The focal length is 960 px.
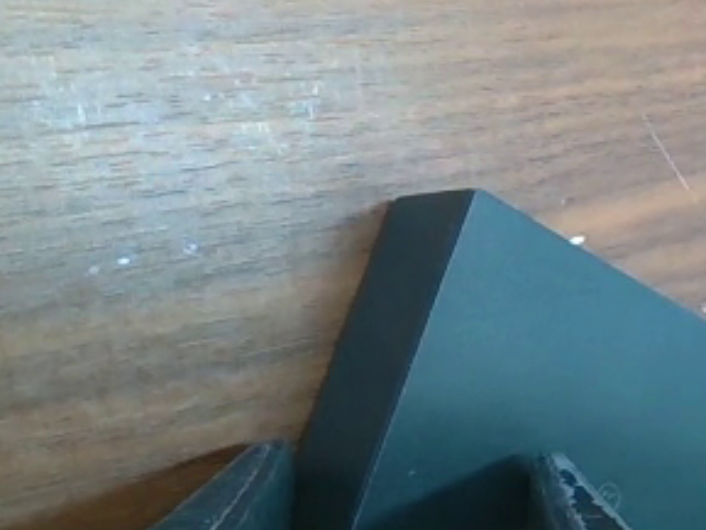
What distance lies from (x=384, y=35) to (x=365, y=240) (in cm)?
3.5

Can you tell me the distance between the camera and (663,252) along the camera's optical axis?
0.192m

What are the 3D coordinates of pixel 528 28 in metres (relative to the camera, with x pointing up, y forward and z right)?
(0.044, 0.177, 0.033)

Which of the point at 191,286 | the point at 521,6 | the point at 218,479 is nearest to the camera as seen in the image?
the point at 218,479

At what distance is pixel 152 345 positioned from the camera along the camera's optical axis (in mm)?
146

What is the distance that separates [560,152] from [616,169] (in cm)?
1.5

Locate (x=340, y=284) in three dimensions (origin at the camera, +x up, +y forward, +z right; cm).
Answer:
(-0.3, 15.9, -0.2)

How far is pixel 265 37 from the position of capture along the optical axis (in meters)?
0.154

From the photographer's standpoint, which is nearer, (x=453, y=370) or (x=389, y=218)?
(x=453, y=370)

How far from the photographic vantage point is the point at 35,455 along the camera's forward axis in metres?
0.138

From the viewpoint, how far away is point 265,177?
6.05 inches

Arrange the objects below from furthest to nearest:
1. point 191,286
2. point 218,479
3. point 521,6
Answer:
point 521,6 > point 191,286 > point 218,479

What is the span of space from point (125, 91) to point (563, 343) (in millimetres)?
76

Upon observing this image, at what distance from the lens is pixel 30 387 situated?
138mm

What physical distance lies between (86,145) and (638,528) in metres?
0.107

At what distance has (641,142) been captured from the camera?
0.622 ft

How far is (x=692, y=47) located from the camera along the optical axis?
0.643 feet

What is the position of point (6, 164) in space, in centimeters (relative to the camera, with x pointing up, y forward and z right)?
(1.4, 13.7, -4.7)

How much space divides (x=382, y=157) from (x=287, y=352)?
3.7 cm

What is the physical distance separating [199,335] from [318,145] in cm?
3.6

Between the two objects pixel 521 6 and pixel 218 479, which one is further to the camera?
pixel 521 6

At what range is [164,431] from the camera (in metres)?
0.146
